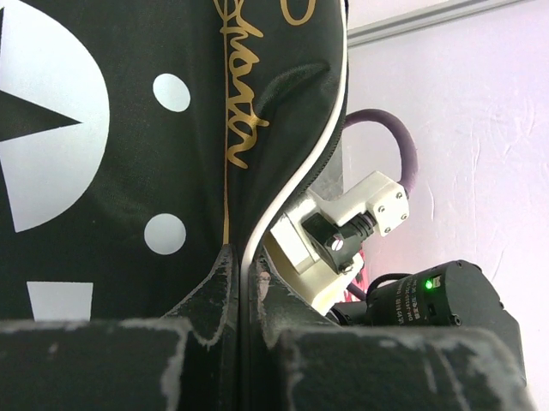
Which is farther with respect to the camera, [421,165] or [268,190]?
[421,165]

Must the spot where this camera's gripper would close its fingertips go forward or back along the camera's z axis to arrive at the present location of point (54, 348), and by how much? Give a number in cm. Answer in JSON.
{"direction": "back", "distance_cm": 11.8}

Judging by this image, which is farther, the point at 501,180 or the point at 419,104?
the point at 419,104

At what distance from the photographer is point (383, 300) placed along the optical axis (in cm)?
21.2

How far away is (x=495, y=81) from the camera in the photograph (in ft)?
2.249

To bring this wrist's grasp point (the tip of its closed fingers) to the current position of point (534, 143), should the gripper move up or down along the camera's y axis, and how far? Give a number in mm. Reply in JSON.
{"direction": "up", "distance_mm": 126}

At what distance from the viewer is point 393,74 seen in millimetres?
769

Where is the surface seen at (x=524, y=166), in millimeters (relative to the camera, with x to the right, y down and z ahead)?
(432, -68, 668)

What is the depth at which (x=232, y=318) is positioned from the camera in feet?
0.268

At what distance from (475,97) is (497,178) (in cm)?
15.4

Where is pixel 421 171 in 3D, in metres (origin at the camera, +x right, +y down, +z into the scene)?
(0.287, -0.067, 0.747)

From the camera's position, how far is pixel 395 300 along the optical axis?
0.674 feet

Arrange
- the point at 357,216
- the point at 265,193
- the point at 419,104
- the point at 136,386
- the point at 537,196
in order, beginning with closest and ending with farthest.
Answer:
1. the point at 136,386
2. the point at 265,193
3. the point at 357,216
4. the point at 537,196
5. the point at 419,104

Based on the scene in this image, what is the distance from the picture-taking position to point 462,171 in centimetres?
71.4

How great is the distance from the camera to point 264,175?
14.0cm

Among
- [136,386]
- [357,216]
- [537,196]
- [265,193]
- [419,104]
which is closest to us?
[136,386]

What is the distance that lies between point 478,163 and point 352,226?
648 mm

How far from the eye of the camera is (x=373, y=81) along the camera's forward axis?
78.8 cm

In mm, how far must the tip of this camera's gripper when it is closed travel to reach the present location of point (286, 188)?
33

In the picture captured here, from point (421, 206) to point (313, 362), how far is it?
0.770 meters

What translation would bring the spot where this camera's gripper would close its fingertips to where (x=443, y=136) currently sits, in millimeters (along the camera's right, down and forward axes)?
(332, -151, 580)

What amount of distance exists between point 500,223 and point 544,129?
17.3 cm

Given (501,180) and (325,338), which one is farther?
(501,180)

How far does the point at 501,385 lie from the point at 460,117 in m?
0.778

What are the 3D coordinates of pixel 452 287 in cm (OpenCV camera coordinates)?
(8.5, 3.9, 18.3)

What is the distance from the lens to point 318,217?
0.153 meters

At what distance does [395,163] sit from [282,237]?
66.3 centimetres
